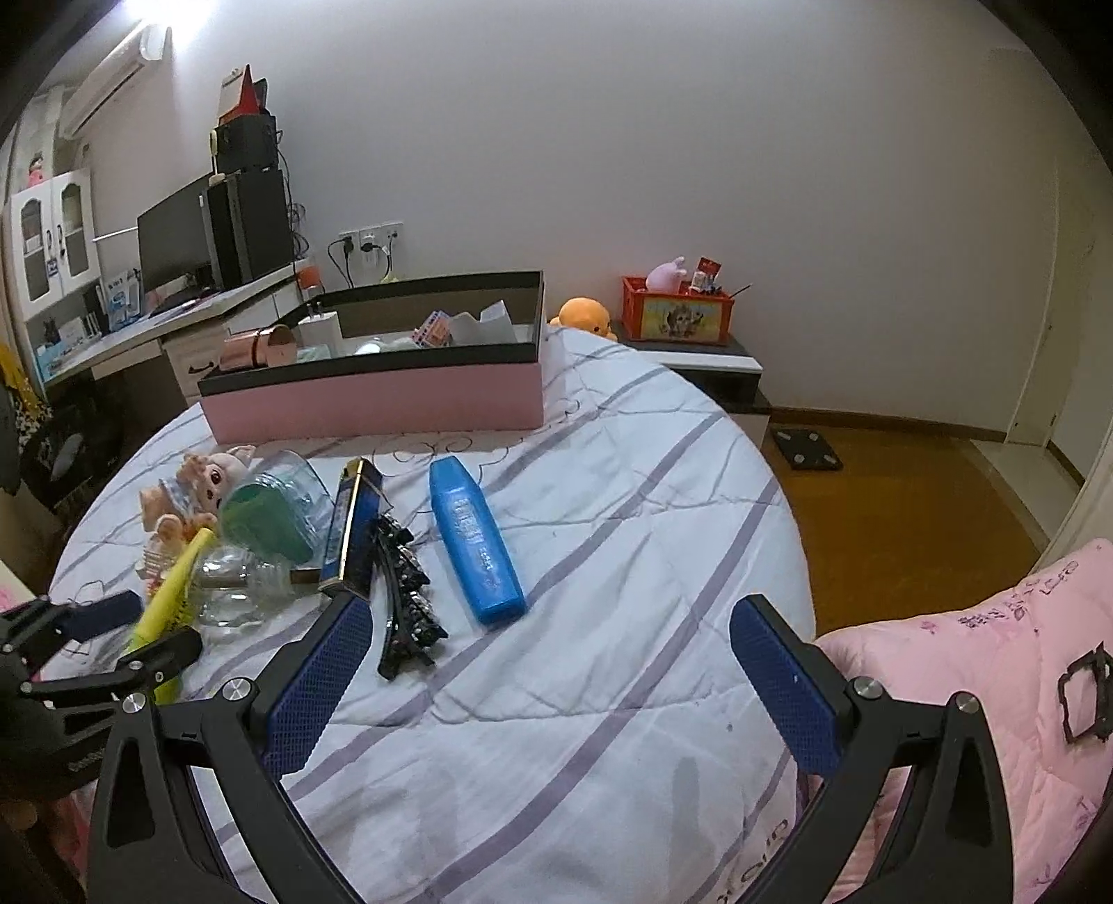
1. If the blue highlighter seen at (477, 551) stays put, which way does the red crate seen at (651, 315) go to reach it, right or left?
left
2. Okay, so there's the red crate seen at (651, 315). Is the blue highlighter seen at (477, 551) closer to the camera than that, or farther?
closer
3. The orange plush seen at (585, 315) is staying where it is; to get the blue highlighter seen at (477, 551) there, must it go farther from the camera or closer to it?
farther
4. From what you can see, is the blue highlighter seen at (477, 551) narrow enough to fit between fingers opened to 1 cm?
no
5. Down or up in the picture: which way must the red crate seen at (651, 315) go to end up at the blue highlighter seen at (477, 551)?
down
